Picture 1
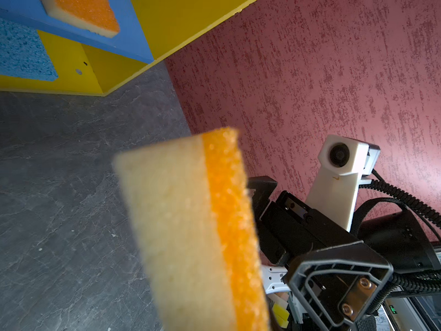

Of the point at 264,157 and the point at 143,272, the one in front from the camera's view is the point at 143,272.
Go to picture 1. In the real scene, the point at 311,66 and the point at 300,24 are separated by 11.7 centimeters, point to point.
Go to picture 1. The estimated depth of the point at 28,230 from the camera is 25.3 centimeters.
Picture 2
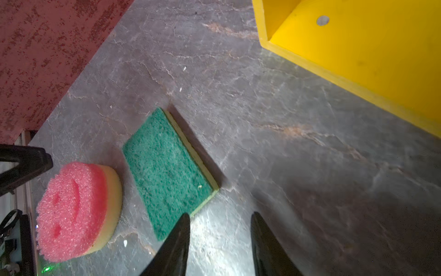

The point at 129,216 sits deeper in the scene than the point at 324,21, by 4.7 centimeters.
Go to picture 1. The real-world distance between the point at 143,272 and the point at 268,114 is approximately 53.8 centimeters.
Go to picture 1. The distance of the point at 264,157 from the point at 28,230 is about 58.5 centimeters.
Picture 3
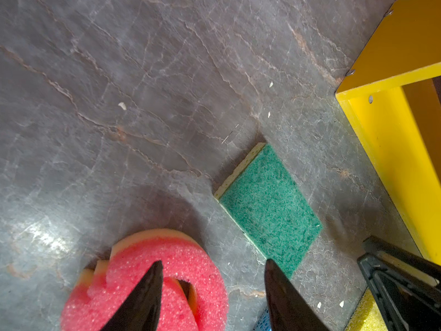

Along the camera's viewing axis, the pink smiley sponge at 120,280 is 10.4 centimeters out.
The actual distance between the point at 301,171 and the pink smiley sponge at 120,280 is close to 19.9 centimeters.
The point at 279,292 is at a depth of 7.5 centimeters.
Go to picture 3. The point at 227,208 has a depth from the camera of 15.9 centimeters.
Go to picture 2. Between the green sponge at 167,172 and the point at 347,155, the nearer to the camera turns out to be the point at 347,155.
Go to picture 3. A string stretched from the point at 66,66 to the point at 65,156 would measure 5.6 centimeters.
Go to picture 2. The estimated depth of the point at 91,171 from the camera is 18.3 centimeters.
